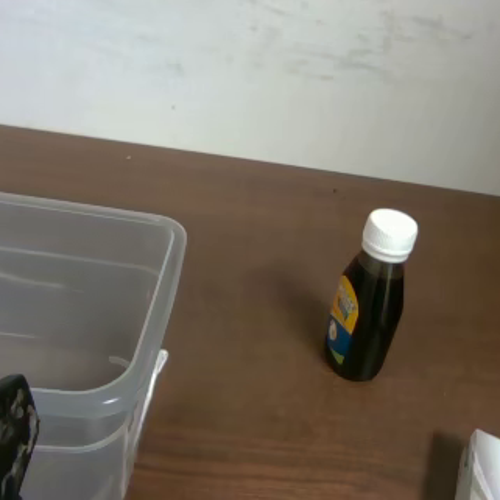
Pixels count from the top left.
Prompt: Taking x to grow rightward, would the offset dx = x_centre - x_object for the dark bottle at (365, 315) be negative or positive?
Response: negative

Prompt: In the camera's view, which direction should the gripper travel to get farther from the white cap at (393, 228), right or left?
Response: left

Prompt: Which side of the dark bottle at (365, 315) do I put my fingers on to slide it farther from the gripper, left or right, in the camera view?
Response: left

